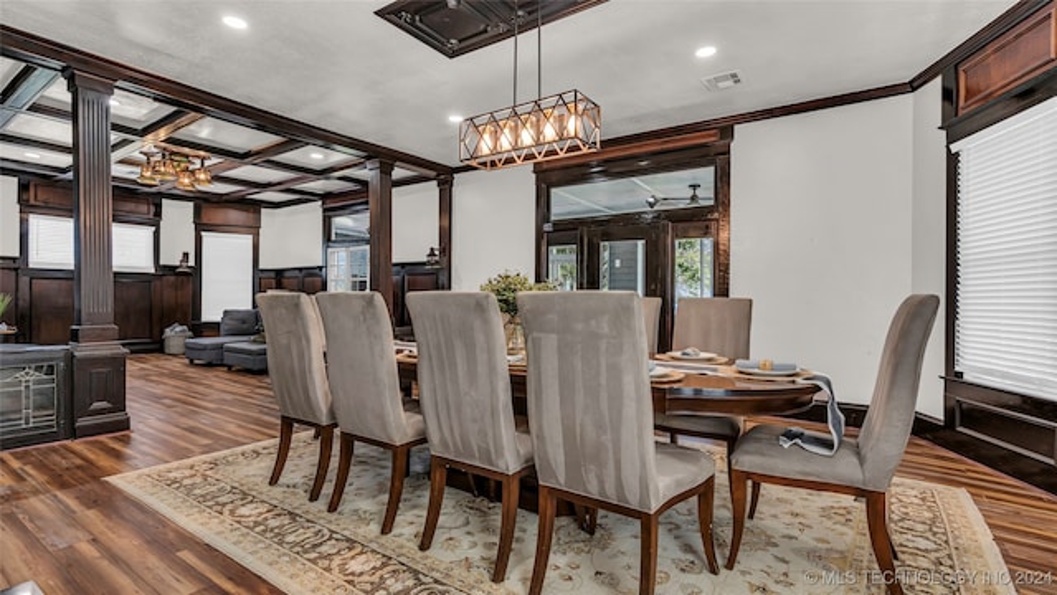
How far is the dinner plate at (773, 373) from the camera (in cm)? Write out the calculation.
Opposite edges: (736, 371), (801, 373)
Actual size ≈ 27.3 cm
Size in pixels = sqrt((801 - 736)^2 + (373 - 371)^2) = 65 px
Focal length ≈ 520 px
Depth = focal length * actual size / size in pixels = 520 * 27.3 / 65 = 218.4 cm
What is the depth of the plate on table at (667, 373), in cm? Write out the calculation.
Opposite edges: (649, 376), (684, 374)
Actual size ≈ 14.0 cm
Size in pixels = sqrt((684 - 649)^2 + (376 - 374)^2) = 35 px
Depth = focal length * actual size / size in pixels = 520 * 14.0 / 35 = 208.0 cm
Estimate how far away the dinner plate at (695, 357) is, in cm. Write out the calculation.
Opposite edges: (666, 353), (725, 359)
Actual size ≈ 31.2 cm
Size in pixels = sqrt((725 - 666)^2 + (359 - 353)^2) = 59 px
Depth = focal length * actual size / size in pixels = 520 * 31.2 / 59 = 275.0 cm
